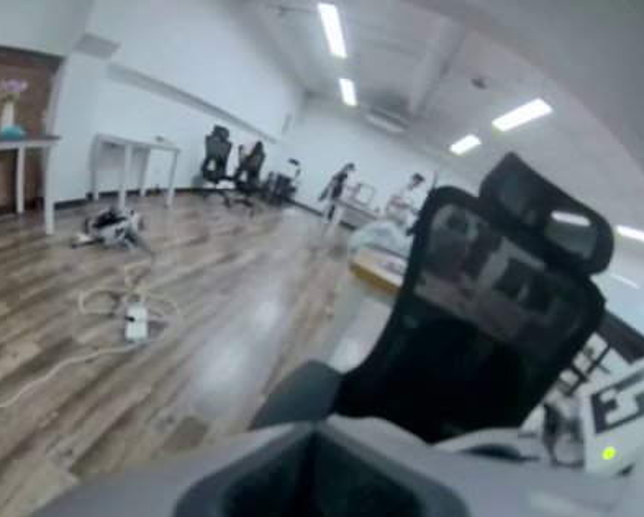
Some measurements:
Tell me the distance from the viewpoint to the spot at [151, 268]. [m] 1.51 meters, roughly.
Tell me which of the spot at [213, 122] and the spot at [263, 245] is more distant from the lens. The spot at [213, 122] sits farther back.
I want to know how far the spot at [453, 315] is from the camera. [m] It's 0.48 meters away.
